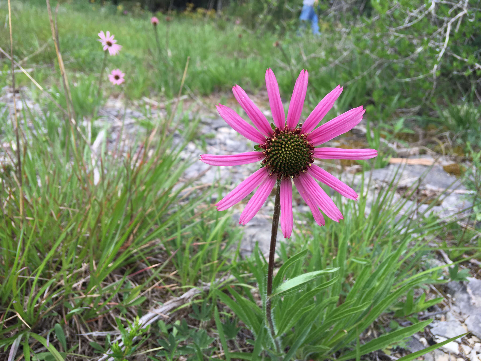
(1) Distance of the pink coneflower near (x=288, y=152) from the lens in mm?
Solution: 180 mm
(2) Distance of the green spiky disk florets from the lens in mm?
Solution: 181 mm
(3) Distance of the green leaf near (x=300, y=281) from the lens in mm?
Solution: 184 mm
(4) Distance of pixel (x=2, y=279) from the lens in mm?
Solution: 231 mm
